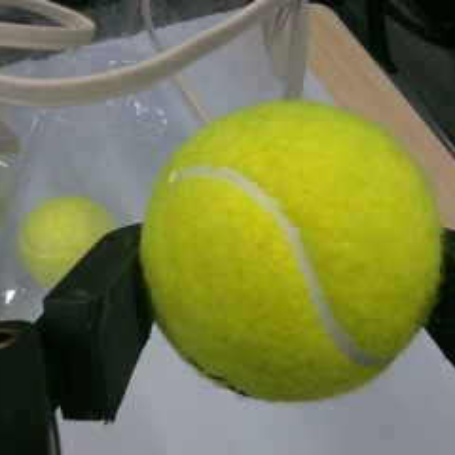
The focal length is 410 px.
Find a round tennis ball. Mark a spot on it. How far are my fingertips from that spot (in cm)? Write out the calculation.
Where the fingertips would meet: pixel (282, 251), depth ≈ 11.2 cm
Round tennis ball: pixel (67, 222), depth ≈ 26.8 cm
Ahead = object depth − fingertip depth = 26.8 − 11.2 = 15.6 cm
Right of the fingertips ≈ -12.7 cm
Down from the fingertips ≈ -0.9 cm
Distance = √(ahead² + right² + down²) = √(15.6² + (-12.7)² + (-0.9)²) = 20.1 cm
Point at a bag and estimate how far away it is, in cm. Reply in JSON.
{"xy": [48, 97], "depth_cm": 13.5}
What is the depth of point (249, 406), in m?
0.293
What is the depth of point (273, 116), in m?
0.078
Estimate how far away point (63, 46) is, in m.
0.221
